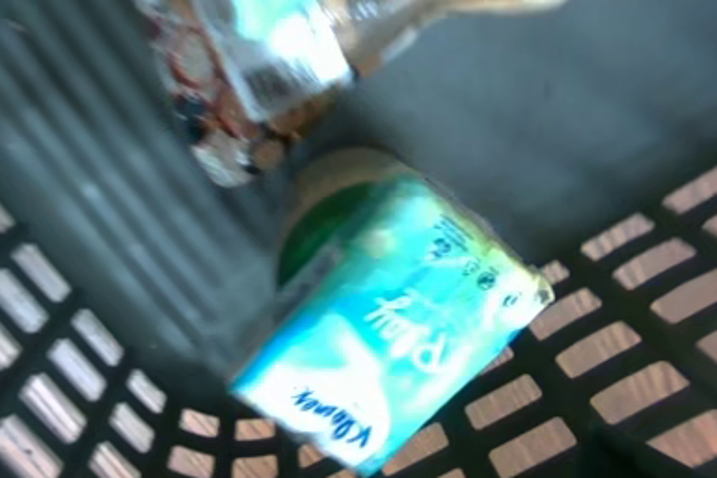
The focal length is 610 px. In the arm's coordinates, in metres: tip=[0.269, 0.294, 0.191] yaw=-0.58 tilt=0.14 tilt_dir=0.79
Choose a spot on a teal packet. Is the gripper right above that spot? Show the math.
Teal packet: pixel (410, 298)
Spot straight below the gripper: (265, 191)
Gap right in the image ≈ 0.036 m
Gap up in the image ≈ 0.001 m
Image right, in the arm's axes = (cos(yaw), sin(yaw)) = (cos(-0.58), sin(-0.58)) = (0.836, -0.548)
Image up, in the arm's axes = (-sin(yaw), cos(yaw)) = (0.548, 0.836)
Move = gap right × image right + gap up × image up = 0.036 × (0.836, -0.548) + 0.001 × (0.548, 0.836) = (0.031, -0.019) m
Target = tip + move = (0.269, 0.294) + (0.031, -0.019) = (0.300, 0.275) m
Distance to move = √(0.031² + (-0.019)²) = 0.036 m
Lined up (within 0.02 m)? 0.036 ≥ 0.02, so no
